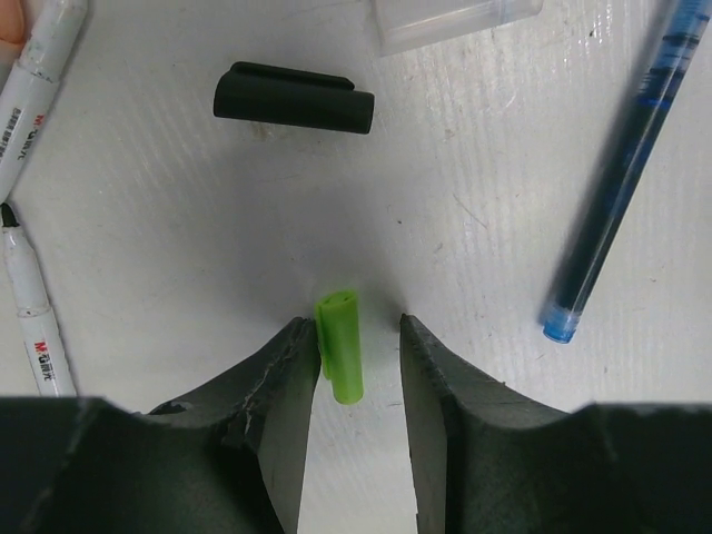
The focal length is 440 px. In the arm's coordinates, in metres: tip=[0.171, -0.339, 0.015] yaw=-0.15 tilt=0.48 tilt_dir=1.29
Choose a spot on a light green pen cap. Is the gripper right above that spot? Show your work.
Light green pen cap: at (337, 310)
Spot straight below the gripper: (356, 324)
Gap right in the picture ≈ -0.006 m
Gap up in the picture ≈ 0.009 m
Picture right, in the arm's axes = (cos(yaw), sin(yaw)) = (cos(-0.15), sin(-0.15)) = (0.989, -0.149)
Picture up, in the arm's axes = (-sin(yaw), cos(yaw)) = (0.149, 0.989)
Move = gap right · picture right + gap up · picture up = -0.006 · (0.989, -0.149) + 0.009 · (0.149, 0.989) = (-0.005, 0.010) m
Target = tip + move = (0.171, -0.339) + (-0.005, 0.010) = (0.166, -0.329) m
Length of the move = √((-0.005)² + 0.010²) = 0.011 m
Lined up (within 0.02 m)? 0.011 < 0.02, so yes
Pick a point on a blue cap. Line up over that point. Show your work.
Blue cap: at (562, 322)
Spot straight below the gripper: (356, 324)
Gap right in the picture ≈ 0.068 m
Gap up in the picture ≈ 0.003 m
Picture right, in the arm's axes = (cos(yaw), sin(yaw)) = (cos(-0.15), sin(-0.15)) = (0.989, -0.149)
Picture up, in the arm's axes = (-sin(yaw), cos(yaw)) = (0.149, 0.989)
Move = gap right · picture right + gap up · picture up = 0.068 · (0.989, -0.149) + 0.003 · (0.149, 0.989) = (0.068, -0.007) m
Target = tip + move = (0.171, -0.339) + (0.068, -0.007) = (0.239, -0.346) m
Length of the move = √(0.068² + (-0.007)²) = 0.068 m
Lined up to begin with (within 0.02 m)? 0.068 ≥ 0.02, so no
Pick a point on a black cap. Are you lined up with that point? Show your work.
Black cap: at (260, 94)
Spot straight below the gripper: (356, 324)
Gap right in the picture ≈ -0.025 m
Gap up in the picture ≈ 0.074 m
Picture right, in the arm's axes = (cos(yaw), sin(yaw)) = (cos(-0.15), sin(-0.15)) = (0.989, -0.149)
Picture up, in the arm's axes = (-sin(yaw), cos(yaw)) = (0.149, 0.989)
Move = gap right · picture right + gap up · picture up = -0.025 · (0.989, -0.149) + 0.074 · (0.149, 0.989) = (-0.014, 0.077) m
Target = tip + move = (0.171, -0.339) + (-0.014, 0.077) = (0.157, -0.262) m
Length of the move = √((-0.014)² + 0.077²) = 0.078 m
Lined up (within 0.02 m)? 0.078 ≥ 0.02, so no
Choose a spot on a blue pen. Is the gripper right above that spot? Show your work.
Blue pen: at (685, 33)
Spot straight below the gripper: (356, 324)
Gap right in the picture ≈ 0.084 m
Gap up in the picture ≈ 0.088 m
Picture right, in the arm's axes = (cos(yaw), sin(yaw)) = (cos(-0.15), sin(-0.15)) = (0.989, -0.149)
Picture up, in the arm's axes = (-sin(yaw), cos(yaw)) = (0.149, 0.989)
Move = gap right · picture right + gap up · picture up = 0.084 · (0.989, -0.149) + 0.088 · (0.149, 0.989) = (0.096, 0.075) m
Target = tip + move = (0.171, -0.339) + (0.096, 0.075) = (0.267, -0.264) m
Length of the move = √(0.096² + 0.075²) = 0.122 m
Lined up (within 0.02 m)? 0.122 ≥ 0.02, so no
